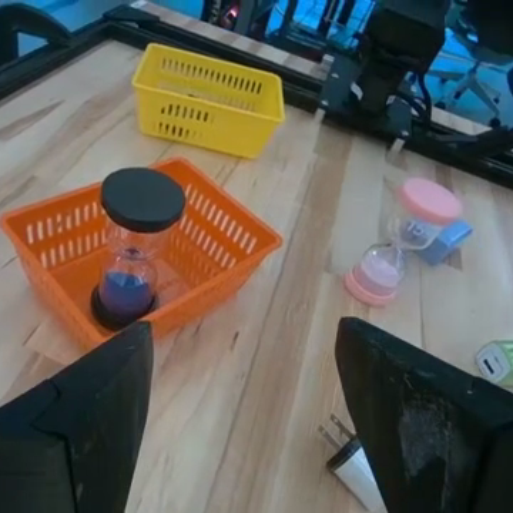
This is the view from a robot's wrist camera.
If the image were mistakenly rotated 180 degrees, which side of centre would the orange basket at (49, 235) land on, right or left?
right
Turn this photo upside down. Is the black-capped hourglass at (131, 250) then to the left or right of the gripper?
right
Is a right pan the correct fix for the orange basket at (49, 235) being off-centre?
no
